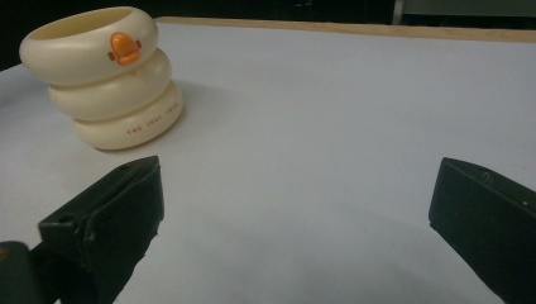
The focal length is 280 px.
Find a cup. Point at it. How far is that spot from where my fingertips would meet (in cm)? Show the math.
Where the fingertips would meet: at (289, 167), depth ≈ 11.2 cm
Cup: at (91, 53), depth ≈ 19.1 cm
Forward = object depth - fingertip depth = 19.1 - 11.2 = 7.9 cm
Right of the fingertips ≈ -13.2 cm
Down from the fingertips ≈ -7.5 cm
Total distance = √(forward² + right² + down²) = √(7.9² + (-13.2)² + (-7.5)²) = 17.1 cm
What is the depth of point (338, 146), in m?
0.214
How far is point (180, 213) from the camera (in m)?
0.187
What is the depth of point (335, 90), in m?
0.275
